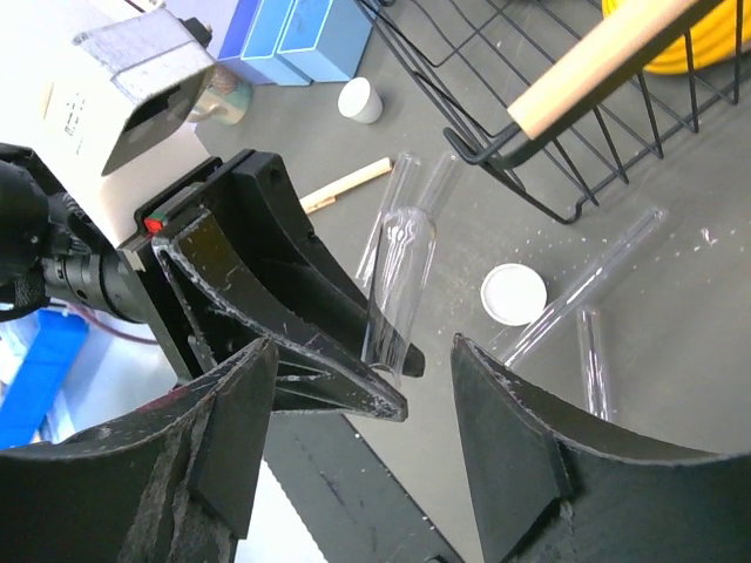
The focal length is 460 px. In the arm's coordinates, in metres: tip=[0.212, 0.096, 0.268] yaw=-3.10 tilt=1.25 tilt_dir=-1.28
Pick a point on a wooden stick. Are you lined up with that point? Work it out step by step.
Wooden stick: pixel (377, 169)
Spot straight below the gripper: (570, 391)
Offset right in the picture: about -0.175 m
Offset up in the picture: about 0.247 m
Picture right, in the arm's axes = (cos(yaw), sin(yaw)) = (cos(-3.10), sin(-3.10)) = (-0.999, -0.042)
Picture up, in the arm's axes = (-sin(yaw), cos(yaw)) = (0.042, -0.999)
Move = offset right * picture right + offset up * picture up = -0.175 * (-0.999, -0.042) + 0.247 * (0.042, -0.999) = (0.185, -0.239) m
New position = tip + move = (0.212, 0.096) + (0.185, -0.239) = (0.397, -0.143) m
Length of the move = sqrt(0.185^2 + (-0.239)^2) = 0.302 m
Lined up (within 0.02 m)? 0.302 >= 0.02, so no
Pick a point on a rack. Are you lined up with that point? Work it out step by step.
Rack: pixel (475, 53)
Spot straight below the gripper: (570, 391)
Offset right in the picture: about -0.052 m
Offset up in the picture: about 0.343 m
Picture right, in the arm's axes = (cos(yaw), sin(yaw)) = (cos(-3.10), sin(-3.10)) = (-0.999, -0.042)
Picture up, in the arm's axes = (-sin(yaw), cos(yaw)) = (0.042, -0.999)
Move = offset right * picture right + offset up * picture up = -0.052 * (-0.999, -0.042) + 0.343 * (0.042, -0.999) = (0.066, -0.340) m
New position = tip + move = (0.212, 0.096) + (0.066, -0.340) = (0.278, -0.244) m
Length of the move = sqrt(0.066^2 + (-0.340)^2) = 0.346 m
Lined up (within 0.02 m)? 0.346 >= 0.02, so no
